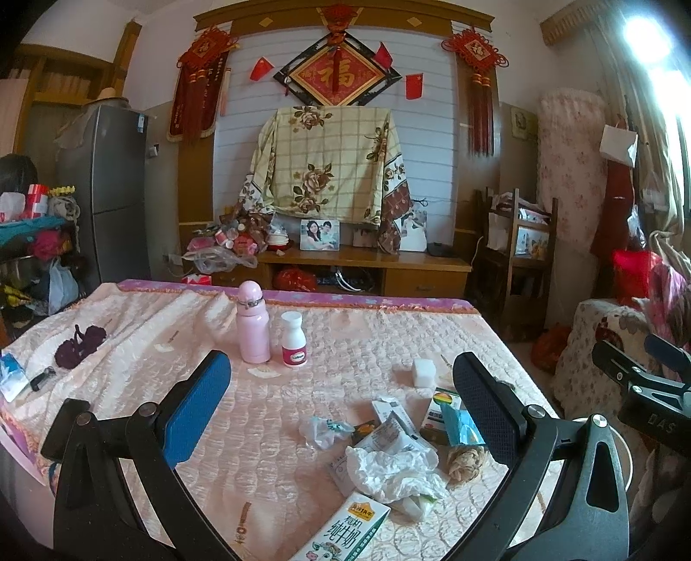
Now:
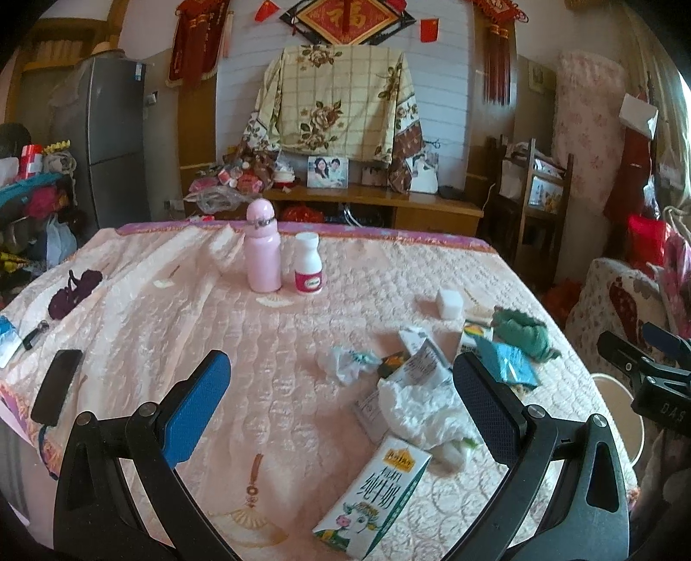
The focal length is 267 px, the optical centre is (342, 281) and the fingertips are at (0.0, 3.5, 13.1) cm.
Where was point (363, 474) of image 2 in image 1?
[331, 521]
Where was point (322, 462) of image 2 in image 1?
[300, 511]
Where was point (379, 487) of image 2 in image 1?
[343, 531]
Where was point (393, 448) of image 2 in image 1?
[356, 501]
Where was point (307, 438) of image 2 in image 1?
[288, 491]
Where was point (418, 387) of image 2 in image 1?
[381, 453]
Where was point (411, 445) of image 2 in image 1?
[373, 500]
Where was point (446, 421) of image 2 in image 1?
[403, 481]
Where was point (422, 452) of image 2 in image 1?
[382, 505]
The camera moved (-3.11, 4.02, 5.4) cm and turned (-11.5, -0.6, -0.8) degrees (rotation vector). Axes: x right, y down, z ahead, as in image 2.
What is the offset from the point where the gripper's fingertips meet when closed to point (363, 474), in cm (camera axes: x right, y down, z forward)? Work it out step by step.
Match in image 1: (331, 521)
Lens distortion: too large to triangulate
Depth by eye ≈ 18.1 cm
Right of the camera ≈ 1.8 cm
Down from the camera ≈ 16.2 cm
Offset = (right, down, depth) − fingertips = (1.8, 16.2, 18.1) − (0.0, 3.5, 13.1) = (1.8, 12.7, 5.0) cm
Between the fingers? no
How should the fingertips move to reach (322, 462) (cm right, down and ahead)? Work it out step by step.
Match in image 1: (300, 511)
Lens distortion: too large to triangulate
Depth by eye ≈ 22.2 cm
Right of the camera ≈ -2.0 cm
Down from the camera ≈ 18.1 cm
Offset = (right, down, depth) − fingertips = (-2.0, 18.1, 22.2) − (0.0, 3.5, 13.1) = (-2.0, 14.6, 9.1) cm
Between the fingers? no
